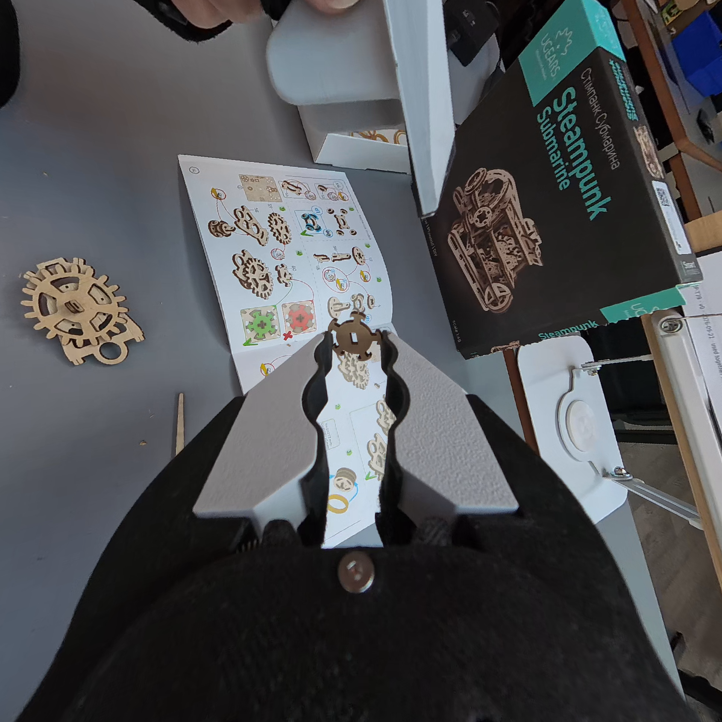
Q1. From the pale wooden gear assembly at (76, 308), how far is the instruction booklet at (281, 250)?
Options: 0.13m | 0.18m
A1. 0.13m

Q2. From the white tray at (351, 152), how far is the wooden stick at (179, 423)?
Options: 0.39m | 0.27m | 0.58m | 0.85m
A2. 0.27m

Q3. From the small round notched wooden disc at (353, 338), how far is the table at (97, 156)?
Options: 0.05m | 0.46m | 0.22m | 0.10m
A3. 0.22m

Q4. From the kit box at (547, 219), how far is the point at (147, 226)?
Options: 0.07m | 0.14m | 0.28m | 0.04m
A4. 0.28m

